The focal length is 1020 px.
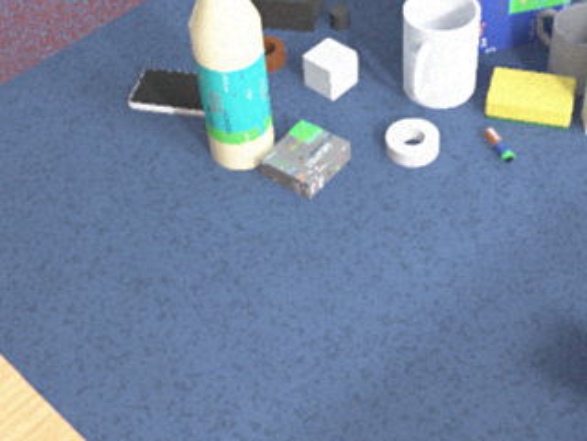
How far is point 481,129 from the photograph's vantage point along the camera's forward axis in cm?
123.0

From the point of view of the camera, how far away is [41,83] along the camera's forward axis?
1.346m

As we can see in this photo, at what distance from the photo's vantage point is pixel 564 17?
49.65 inches

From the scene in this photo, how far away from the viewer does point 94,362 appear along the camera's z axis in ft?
3.415

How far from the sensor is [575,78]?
1.243m

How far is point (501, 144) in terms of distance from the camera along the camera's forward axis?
3.904ft

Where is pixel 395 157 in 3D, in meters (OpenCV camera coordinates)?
(0.119, -0.075, 1.197)

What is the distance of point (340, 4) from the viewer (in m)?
1.376

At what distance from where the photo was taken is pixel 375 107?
1270 millimetres
